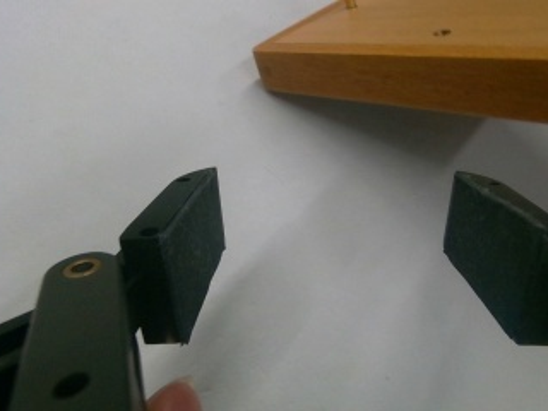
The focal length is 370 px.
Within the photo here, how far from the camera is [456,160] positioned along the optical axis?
0.176m

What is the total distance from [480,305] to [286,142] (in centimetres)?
10.6

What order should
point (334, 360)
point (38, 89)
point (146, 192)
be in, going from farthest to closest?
point (38, 89) > point (146, 192) > point (334, 360)

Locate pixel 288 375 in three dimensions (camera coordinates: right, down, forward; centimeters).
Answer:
(0.5, 5.5, 12.0)

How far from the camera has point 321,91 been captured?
15.9 cm

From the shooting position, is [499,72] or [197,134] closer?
[499,72]

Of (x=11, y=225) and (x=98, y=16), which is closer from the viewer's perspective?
(x=11, y=225)

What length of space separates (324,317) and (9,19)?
0.206 metres

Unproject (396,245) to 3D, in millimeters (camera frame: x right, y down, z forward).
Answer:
(50, 16, 148)

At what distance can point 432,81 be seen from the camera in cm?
11.9

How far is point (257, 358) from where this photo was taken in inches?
4.79

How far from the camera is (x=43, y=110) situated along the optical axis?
6.57 inches

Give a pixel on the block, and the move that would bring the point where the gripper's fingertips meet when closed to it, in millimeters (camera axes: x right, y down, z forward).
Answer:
(495, 59), offset (48, -38, -6)

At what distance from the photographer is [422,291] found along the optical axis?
13.8 centimetres

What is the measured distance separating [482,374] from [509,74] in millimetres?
100

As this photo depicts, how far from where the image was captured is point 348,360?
4.86 inches

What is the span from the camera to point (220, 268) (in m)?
0.137

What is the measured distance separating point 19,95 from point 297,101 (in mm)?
122
